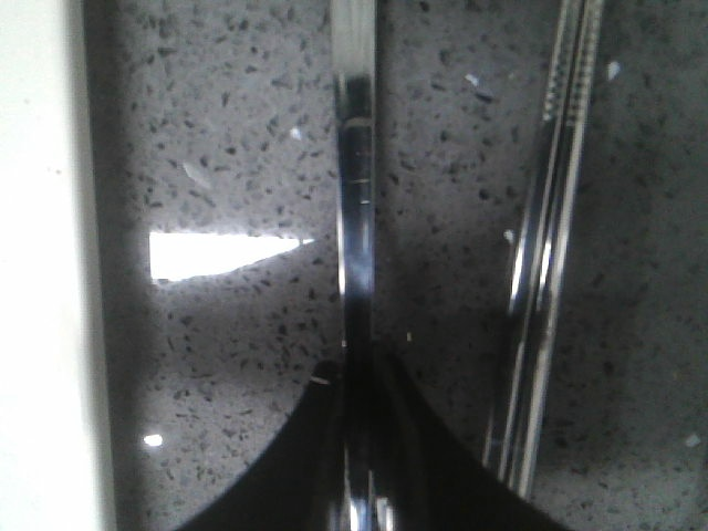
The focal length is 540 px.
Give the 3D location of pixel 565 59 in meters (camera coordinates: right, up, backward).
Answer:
(0.041, 0.037, -0.106)

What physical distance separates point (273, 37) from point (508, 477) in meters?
0.110

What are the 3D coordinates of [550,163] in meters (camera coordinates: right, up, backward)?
(0.040, 0.018, -0.111)

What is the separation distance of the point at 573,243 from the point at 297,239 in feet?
0.191

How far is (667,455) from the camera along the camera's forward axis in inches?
4.92

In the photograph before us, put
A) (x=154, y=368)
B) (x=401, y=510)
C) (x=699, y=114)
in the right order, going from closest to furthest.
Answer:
(x=401, y=510) → (x=699, y=114) → (x=154, y=368)

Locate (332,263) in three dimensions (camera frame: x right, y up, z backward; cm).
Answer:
(-0.4, -0.2, -11.8)

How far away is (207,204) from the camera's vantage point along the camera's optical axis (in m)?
0.117

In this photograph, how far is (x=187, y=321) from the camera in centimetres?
12.4

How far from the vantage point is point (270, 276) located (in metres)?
0.120

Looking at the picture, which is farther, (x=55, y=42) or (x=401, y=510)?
(x=55, y=42)

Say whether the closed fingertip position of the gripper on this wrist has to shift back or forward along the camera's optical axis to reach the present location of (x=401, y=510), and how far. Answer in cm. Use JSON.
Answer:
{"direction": "back", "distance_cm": 5.2}

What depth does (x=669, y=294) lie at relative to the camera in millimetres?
116

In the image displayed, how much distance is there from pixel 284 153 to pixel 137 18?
0.038m

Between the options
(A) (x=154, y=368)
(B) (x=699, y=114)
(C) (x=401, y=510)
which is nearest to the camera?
(C) (x=401, y=510)

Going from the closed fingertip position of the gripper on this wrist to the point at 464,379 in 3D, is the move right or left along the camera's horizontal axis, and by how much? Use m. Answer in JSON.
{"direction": "right", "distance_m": 0.023}

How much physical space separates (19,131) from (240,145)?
0.045 meters

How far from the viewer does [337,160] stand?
0.112m

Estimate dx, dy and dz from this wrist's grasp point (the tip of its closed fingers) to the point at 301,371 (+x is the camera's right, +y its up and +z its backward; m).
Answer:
(-0.014, 0.005, -0.009)

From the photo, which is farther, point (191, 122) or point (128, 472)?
point (128, 472)

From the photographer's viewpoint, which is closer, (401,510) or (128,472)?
(401,510)

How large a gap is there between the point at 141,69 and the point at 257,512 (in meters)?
0.088

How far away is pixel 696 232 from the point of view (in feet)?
0.369

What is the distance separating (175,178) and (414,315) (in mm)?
59

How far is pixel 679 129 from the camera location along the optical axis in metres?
0.108

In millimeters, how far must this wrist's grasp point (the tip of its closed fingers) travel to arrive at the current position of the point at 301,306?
25

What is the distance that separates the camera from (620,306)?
117mm
